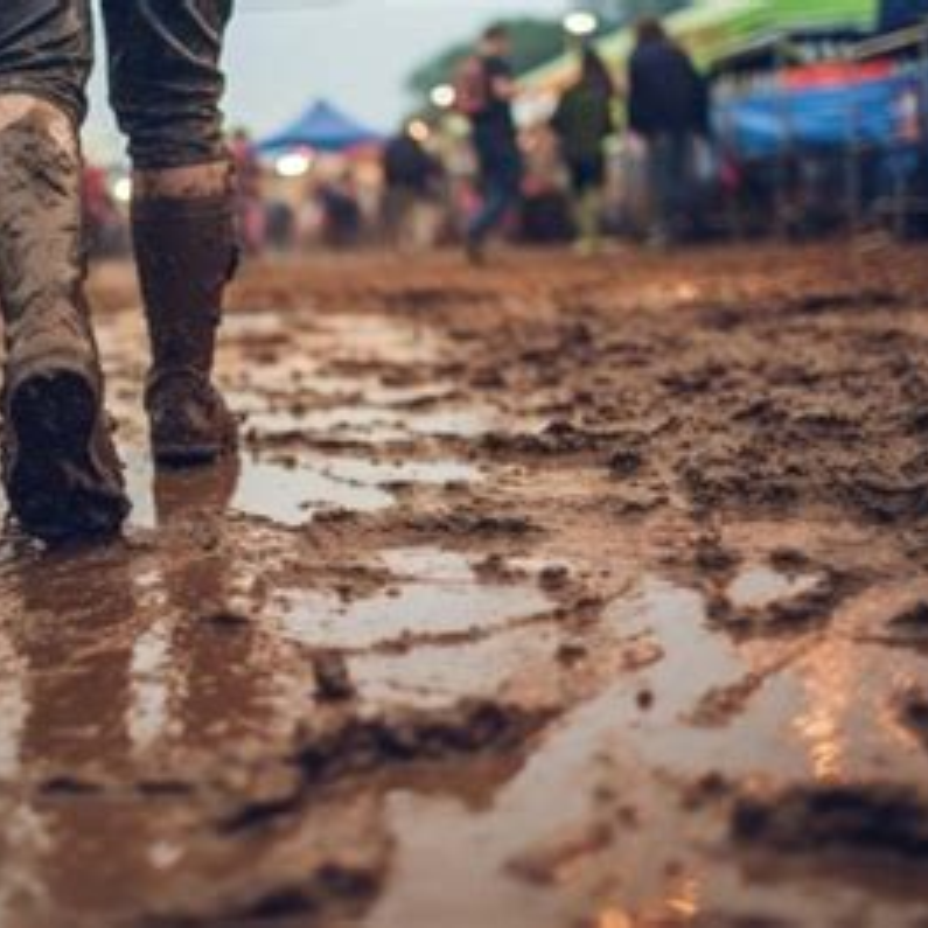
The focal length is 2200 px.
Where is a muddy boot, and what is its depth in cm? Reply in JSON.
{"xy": [43, 320], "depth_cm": 193.9}
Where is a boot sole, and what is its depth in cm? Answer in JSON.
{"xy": [61, 460], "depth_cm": 191.7}
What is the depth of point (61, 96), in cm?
210.1
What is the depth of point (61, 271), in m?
1.986
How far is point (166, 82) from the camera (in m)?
2.344
